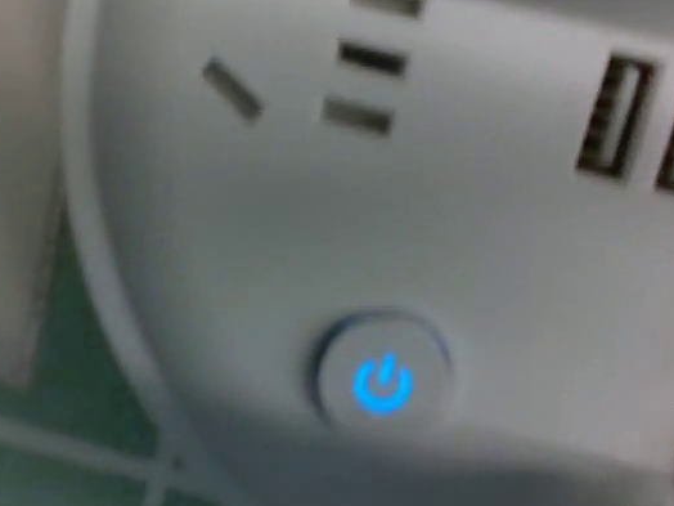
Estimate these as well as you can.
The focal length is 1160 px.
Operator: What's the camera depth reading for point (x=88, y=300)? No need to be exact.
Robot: Approximately 164 millimetres
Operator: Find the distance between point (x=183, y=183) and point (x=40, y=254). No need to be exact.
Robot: Approximately 38 millimetres
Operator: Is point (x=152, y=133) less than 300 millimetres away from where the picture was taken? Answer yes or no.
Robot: Yes
